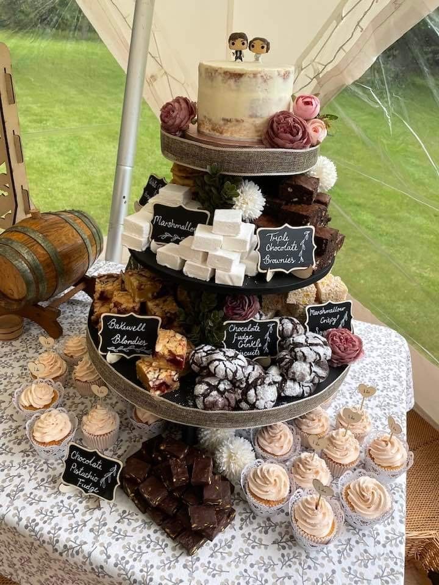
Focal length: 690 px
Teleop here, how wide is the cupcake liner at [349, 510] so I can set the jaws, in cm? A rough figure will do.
6 centimetres.
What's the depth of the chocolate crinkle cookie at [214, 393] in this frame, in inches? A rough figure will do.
34 inches.
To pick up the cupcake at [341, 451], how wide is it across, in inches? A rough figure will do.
3 inches.
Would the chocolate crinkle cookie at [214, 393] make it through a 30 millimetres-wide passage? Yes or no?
No.
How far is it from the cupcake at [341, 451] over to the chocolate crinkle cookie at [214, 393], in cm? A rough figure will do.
23 centimetres.
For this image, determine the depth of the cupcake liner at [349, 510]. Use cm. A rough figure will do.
90 centimetres.
